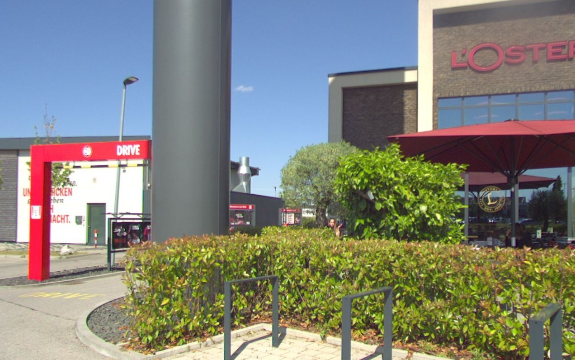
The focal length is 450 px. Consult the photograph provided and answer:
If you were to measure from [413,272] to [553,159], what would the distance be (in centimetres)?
701

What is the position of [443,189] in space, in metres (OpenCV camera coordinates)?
(2.22, 0.13, 6.34)

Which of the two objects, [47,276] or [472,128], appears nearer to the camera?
[472,128]

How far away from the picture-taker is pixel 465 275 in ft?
14.7

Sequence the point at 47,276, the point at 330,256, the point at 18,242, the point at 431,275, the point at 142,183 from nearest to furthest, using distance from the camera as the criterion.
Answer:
the point at 431,275, the point at 330,256, the point at 47,276, the point at 142,183, the point at 18,242

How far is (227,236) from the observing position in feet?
19.1

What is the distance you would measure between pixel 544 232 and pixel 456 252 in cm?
1840

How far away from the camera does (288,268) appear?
5.77 m

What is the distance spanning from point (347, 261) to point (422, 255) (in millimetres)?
905

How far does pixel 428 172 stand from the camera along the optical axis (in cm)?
625

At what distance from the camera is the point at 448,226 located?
6.04 m

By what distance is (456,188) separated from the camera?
234 inches

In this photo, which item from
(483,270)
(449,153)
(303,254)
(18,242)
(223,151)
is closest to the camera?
(483,270)

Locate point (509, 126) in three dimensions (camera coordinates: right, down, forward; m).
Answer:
(3.71, -0.87, 7.48)

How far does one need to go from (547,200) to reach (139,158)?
58.2ft

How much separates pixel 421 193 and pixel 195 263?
3.21 meters

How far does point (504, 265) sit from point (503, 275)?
0.09 metres

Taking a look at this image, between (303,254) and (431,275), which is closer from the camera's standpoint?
(431,275)

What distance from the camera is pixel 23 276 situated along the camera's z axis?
13.2 m

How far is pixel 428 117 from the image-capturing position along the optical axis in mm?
16638

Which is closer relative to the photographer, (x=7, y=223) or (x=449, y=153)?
(x=449, y=153)

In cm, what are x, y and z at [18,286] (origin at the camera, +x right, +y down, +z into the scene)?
(-607, 235, 1029)

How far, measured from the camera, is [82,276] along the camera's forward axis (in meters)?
12.4
